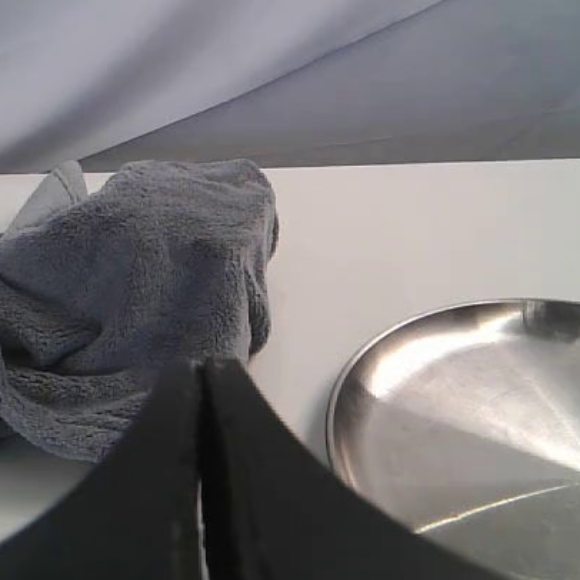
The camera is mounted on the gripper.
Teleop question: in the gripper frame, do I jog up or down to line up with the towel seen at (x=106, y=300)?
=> Down.
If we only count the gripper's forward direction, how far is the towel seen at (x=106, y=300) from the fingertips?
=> 0.240 m.
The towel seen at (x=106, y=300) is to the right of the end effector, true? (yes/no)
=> No.
